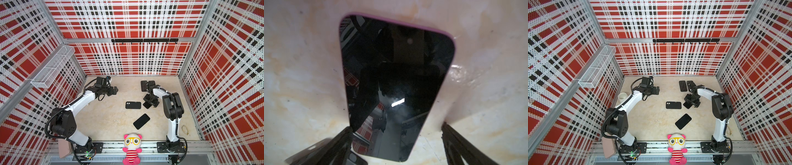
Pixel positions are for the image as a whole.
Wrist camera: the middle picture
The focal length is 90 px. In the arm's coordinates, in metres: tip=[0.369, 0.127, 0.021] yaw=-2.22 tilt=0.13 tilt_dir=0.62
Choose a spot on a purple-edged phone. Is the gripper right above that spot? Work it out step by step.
Purple-edged phone: pixel (396, 85)
Spot straight below the gripper: (397, 125)
Error right in the picture ≈ -0.001 m
Error up in the picture ≈ 0.048 m
Picture right, in the arm's axes = (cos(yaw), sin(yaw)) = (cos(-2.22), sin(-2.22)) = (-0.605, -0.797)
Picture up, in the arm's axes = (-sin(yaw), cos(yaw)) = (0.797, -0.605)
Move = error right × picture right + error up × picture up = -0.001 × (-0.605, -0.797) + 0.048 × (0.797, -0.605) = (0.039, -0.028) m
New position = tip + move = (0.369, 0.127) + (0.039, -0.028) = (0.408, 0.099) m
Length of the move = √(0.039² + (-0.028)²) = 0.048 m
Lined up (within 0.02 m)? 0.048 ≥ 0.02, so no
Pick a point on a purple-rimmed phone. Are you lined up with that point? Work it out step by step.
Purple-rimmed phone: pixel (396, 71)
Spot straight below the gripper: (397, 125)
Error right in the picture ≈ -0.001 m
Error up in the picture ≈ 0.061 m
Picture right, in the arm's axes = (cos(yaw), sin(yaw)) = (cos(-2.22), sin(-2.22)) = (-0.605, -0.797)
Picture up, in the arm's axes = (-sin(yaw), cos(yaw)) = (0.797, -0.605)
Move = error right × picture right + error up × picture up = -0.001 × (-0.605, -0.797) + 0.061 × (0.797, -0.605) = (0.049, -0.036) m
New position = tip + move = (0.369, 0.127) + (0.049, -0.036) = (0.418, 0.091) m
Length of the move = √(0.049² + (-0.036)²) = 0.061 m
Lined up (within 0.02 m)? 0.061 ≥ 0.02, so no
